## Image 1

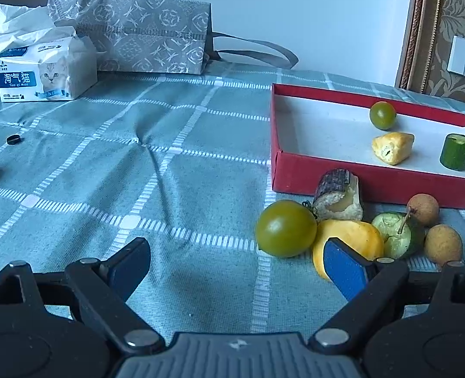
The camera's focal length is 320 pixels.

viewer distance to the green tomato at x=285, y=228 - 18 centimetres
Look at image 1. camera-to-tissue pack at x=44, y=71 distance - 35 centimetres
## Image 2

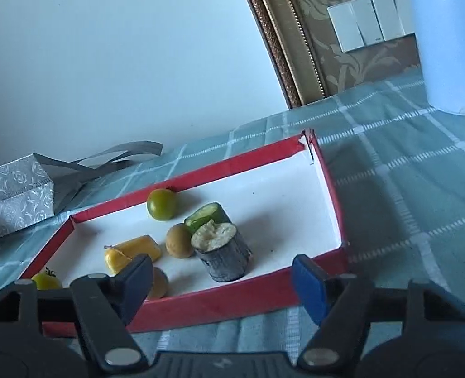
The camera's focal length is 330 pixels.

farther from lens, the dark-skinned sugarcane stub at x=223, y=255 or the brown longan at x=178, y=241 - the brown longan
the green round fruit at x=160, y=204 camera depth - 35 centimetres
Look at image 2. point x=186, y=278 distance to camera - 26 centimetres
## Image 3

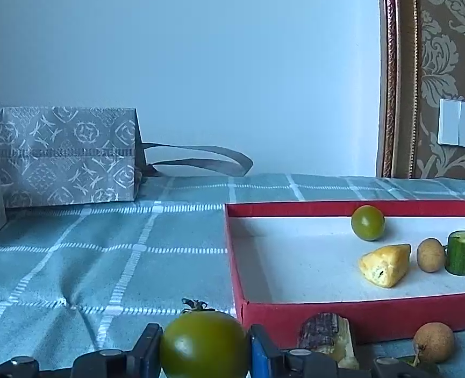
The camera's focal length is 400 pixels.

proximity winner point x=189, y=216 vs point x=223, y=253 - point x=223, y=253
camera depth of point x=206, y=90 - 75 centimetres
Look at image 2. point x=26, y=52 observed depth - 70 centimetres
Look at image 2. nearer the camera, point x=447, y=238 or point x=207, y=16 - point x=447, y=238
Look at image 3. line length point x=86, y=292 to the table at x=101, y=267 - 4 centimetres
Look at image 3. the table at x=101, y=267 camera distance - 33 centimetres
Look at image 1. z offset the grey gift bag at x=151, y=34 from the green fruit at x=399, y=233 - 28 centimetres
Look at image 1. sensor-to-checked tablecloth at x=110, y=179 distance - 24 centimetres
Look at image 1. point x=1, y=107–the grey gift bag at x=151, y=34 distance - 25 centimetres
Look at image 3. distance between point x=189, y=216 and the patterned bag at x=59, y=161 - 18 centimetres
